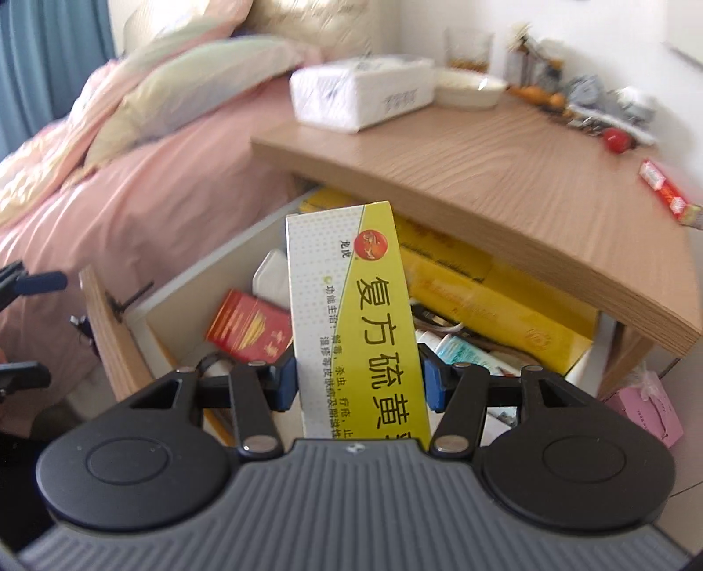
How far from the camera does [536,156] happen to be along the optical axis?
9.79 inches

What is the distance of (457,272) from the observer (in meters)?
0.244

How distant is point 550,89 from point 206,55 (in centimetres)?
53.5

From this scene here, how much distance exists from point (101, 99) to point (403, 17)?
1.958 feet

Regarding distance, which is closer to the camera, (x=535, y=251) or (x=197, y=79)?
(x=535, y=251)

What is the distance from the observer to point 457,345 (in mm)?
246

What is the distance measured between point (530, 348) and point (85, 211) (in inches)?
19.74

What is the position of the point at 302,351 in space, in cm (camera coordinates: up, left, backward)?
(-3.1, 2.1, -12.2)

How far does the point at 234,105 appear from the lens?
44.5cm

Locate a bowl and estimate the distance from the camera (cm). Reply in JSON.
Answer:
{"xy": [470, 88], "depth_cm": 32.9}

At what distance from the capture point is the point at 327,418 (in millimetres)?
105

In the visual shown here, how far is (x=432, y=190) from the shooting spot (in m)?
0.207

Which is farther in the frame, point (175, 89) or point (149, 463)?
point (175, 89)

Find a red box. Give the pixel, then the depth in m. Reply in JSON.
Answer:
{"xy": [251, 325], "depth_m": 0.279}

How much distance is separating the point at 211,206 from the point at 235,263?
0.144 m

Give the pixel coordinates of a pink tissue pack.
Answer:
(650, 413)

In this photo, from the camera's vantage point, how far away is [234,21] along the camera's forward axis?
51.9 centimetres

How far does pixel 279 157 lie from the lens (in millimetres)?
287

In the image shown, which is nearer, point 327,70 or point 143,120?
point 327,70

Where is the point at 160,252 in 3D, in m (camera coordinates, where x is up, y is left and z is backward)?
(0.025, 0.247, -0.359)
